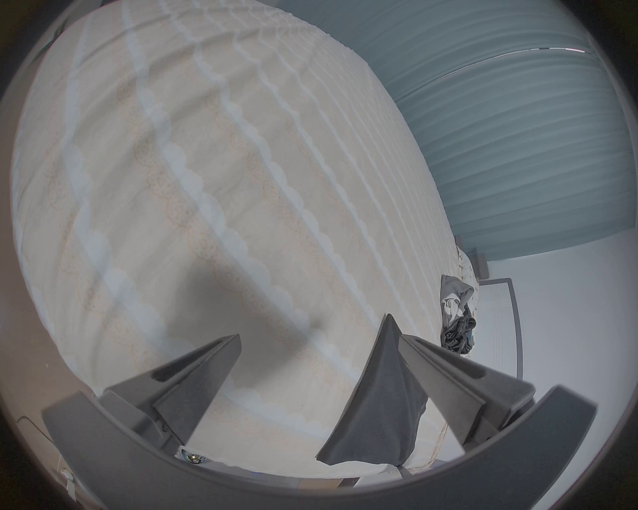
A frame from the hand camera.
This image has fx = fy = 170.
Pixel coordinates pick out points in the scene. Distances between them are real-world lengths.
**dist the point at (218, 399) to the point at (315, 249)?**
about 0.152 m

**From this vantage point, how far off is the point at (305, 209)?**
about 0.171 m

**How far is the point at (315, 249) from me, looking through this camera?**
about 0.172 m

**From where this photo was taken, how far away is the point at (314, 297)?**
about 0.161 m

**depth of the point at (173, 313)**
about 0.084 m

**Find the depth of the point at (218, 399).**
about 0.086 m

**Distance of the point at (198, 114) from the lens?**
about 0.104 m

**What's the camera's distance to the point at (296, 300)?**
about 0.147 m

